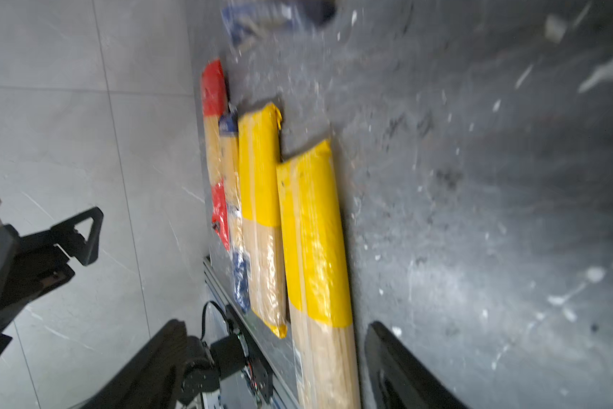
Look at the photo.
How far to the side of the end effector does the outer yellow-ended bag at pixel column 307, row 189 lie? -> right by 3.0 cm
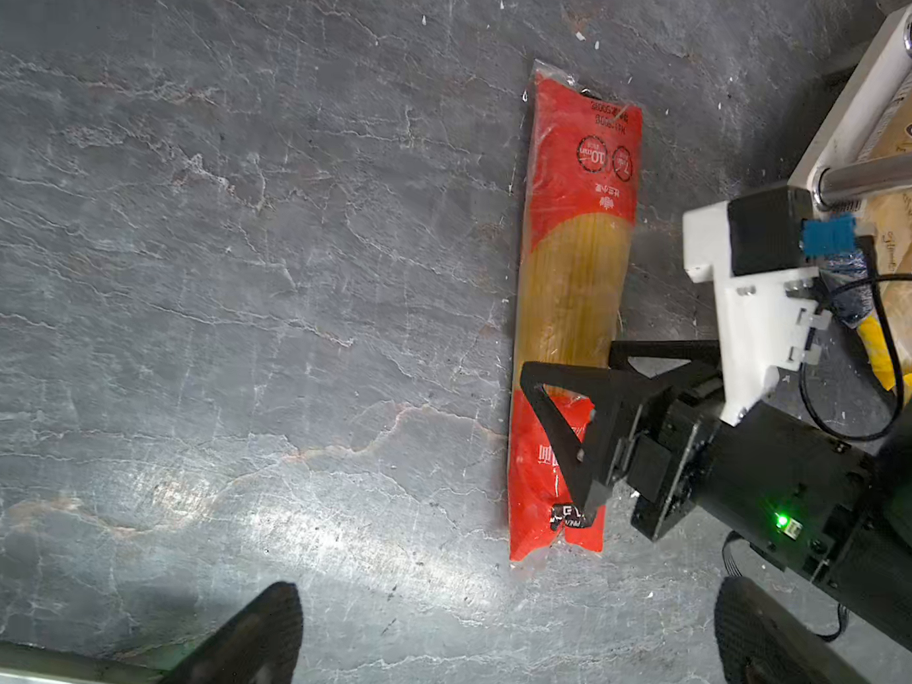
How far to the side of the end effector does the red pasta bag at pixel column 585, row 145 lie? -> right by 5.0 cm
